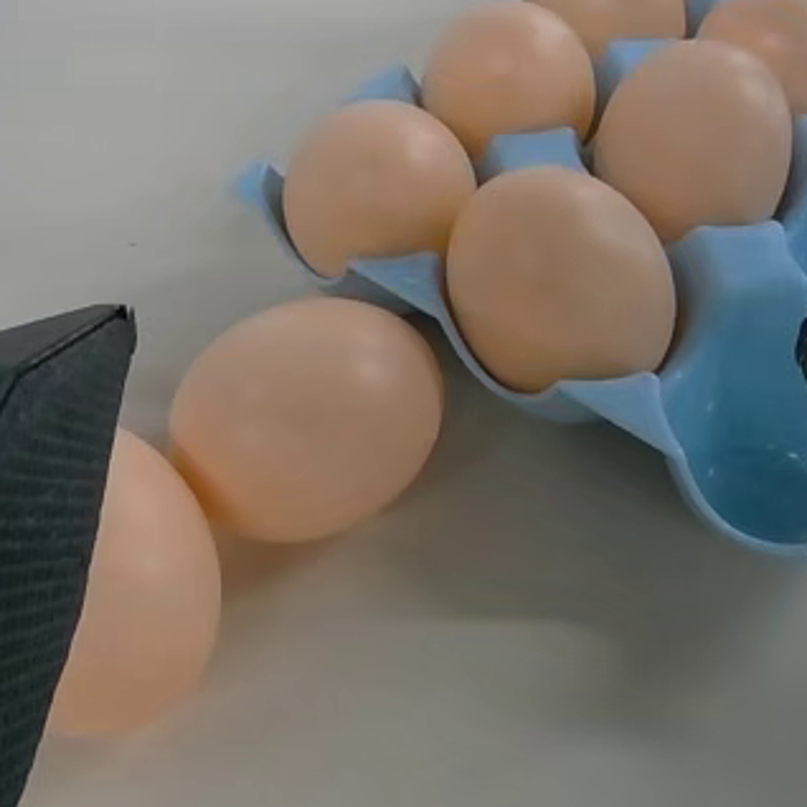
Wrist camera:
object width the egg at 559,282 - 3.8 centimetres
